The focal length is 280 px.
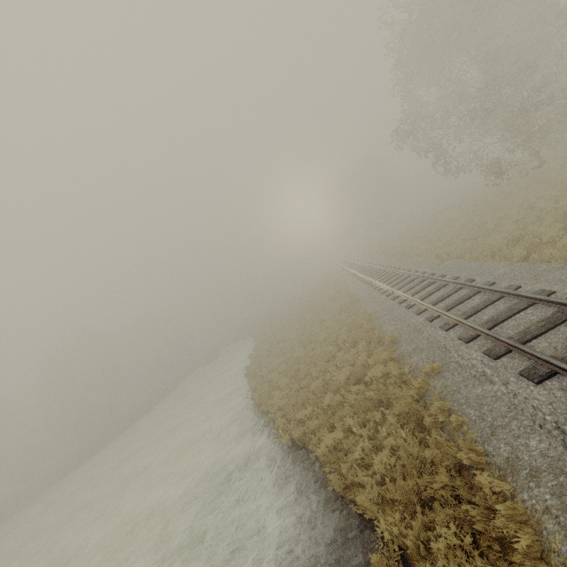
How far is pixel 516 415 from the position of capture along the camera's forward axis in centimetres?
507

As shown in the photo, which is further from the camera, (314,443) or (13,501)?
(13,501)

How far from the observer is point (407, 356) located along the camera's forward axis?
931 cm

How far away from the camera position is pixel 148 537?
11016 mm

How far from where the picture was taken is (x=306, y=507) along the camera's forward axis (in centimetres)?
705

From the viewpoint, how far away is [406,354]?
31.1ft

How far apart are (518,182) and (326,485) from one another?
27.5m

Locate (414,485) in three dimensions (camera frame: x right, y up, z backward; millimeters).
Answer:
(2636, -4066, -5719)

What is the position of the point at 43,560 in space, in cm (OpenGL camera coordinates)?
(-1367, -1579, -1617)

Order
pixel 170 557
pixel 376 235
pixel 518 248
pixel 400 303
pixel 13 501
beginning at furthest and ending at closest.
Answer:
pixel 376 235
pixel 13 501
pixel 400 303
pixel 518 248
pixel 170 557

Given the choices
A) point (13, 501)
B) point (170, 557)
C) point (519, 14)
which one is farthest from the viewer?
point (13, 501)

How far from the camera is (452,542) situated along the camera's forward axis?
3986mm

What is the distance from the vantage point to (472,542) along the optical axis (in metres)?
4.31

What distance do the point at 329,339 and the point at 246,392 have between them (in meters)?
7.15

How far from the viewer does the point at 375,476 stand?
6094 millimetres

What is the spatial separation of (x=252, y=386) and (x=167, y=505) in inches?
276

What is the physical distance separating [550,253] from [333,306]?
15.1 m

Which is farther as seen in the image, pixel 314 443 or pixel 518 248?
pixel 518 248

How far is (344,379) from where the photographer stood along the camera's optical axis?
36.2 feet

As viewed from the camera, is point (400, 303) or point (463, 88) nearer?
point (400, 303)
